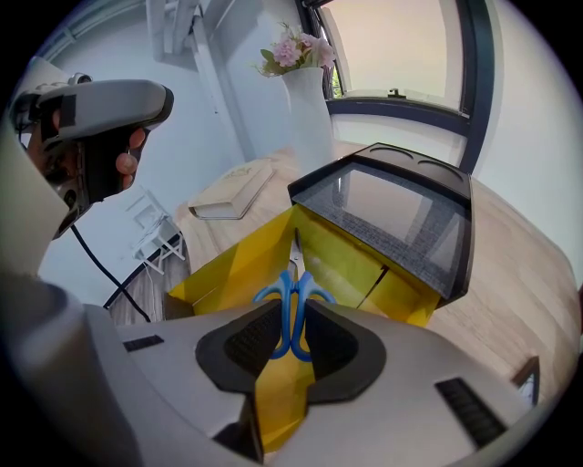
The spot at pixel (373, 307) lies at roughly 12 cm from the camera.
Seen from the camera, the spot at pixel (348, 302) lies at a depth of 13 cm.
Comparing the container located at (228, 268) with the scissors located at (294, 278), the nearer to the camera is the scissors.
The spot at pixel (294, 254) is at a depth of 15 cm.
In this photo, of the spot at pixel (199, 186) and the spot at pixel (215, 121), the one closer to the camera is the spot at pixel (215, 121).
